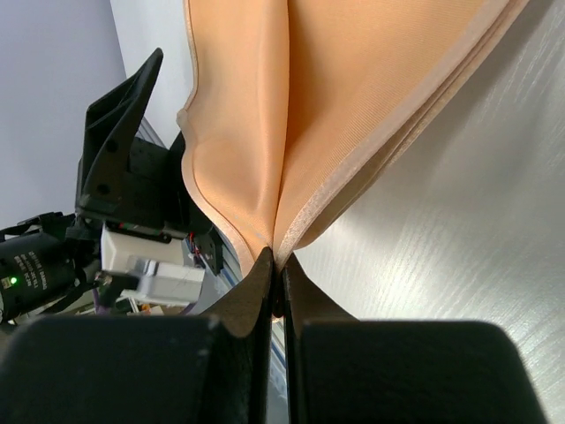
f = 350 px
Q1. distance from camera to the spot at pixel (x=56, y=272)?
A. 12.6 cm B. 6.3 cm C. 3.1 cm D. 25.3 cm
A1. D.

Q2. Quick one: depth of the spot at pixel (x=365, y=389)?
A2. 2.9 cm

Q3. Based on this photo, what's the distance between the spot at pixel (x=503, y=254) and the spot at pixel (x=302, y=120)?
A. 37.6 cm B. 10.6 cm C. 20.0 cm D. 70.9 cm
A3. B.

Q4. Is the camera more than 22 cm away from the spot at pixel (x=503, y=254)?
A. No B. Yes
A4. A.

